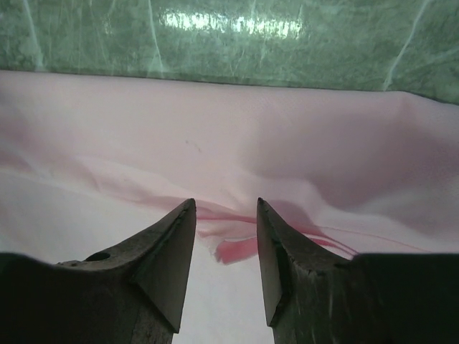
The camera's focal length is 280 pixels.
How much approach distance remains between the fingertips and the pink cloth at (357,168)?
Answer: 2.0 cm.
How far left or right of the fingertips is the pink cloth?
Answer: Right 7.3 cm.
